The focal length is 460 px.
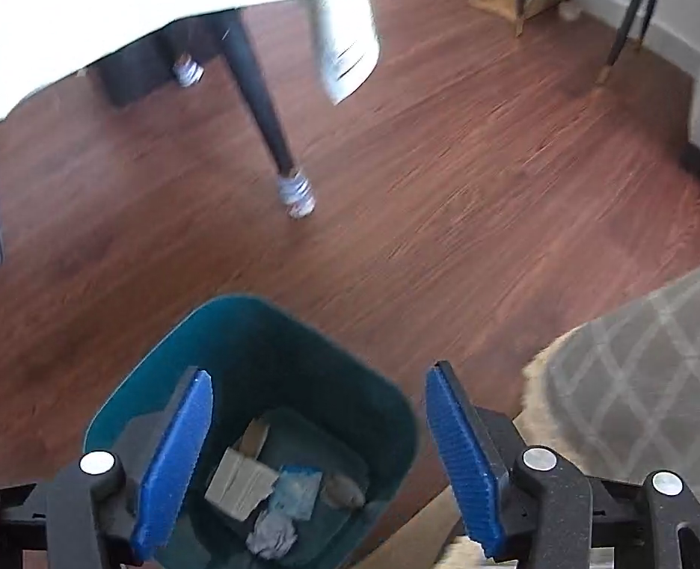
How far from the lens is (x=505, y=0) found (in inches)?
49.02

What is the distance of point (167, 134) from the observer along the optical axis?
0.920m

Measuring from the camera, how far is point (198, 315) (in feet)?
1.255

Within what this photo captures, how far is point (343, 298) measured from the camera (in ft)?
2.342

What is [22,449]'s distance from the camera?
56.2cm

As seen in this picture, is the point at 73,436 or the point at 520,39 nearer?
the point at 73,436

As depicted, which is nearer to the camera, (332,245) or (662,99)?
(332,245)

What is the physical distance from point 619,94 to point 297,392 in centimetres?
113.5

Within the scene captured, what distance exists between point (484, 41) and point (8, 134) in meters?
1.373

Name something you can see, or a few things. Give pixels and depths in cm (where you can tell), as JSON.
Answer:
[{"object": "dark teal trash bin", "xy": [379, 420]}, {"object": "blue-white wrapper", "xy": [294, 491], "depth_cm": 53.5}]

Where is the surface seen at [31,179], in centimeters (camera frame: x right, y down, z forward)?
(-74.1, -23.6, 86.2)

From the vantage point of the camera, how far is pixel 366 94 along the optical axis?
982 mm

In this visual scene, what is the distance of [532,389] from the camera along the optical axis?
30.6 centimetres

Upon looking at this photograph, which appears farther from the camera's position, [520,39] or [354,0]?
[520,39]

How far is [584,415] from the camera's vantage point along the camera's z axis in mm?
222

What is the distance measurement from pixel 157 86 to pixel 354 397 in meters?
0.959

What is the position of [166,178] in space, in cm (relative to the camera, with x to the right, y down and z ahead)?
(-36.7, -21.0, 85.1)

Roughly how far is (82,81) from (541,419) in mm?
1369
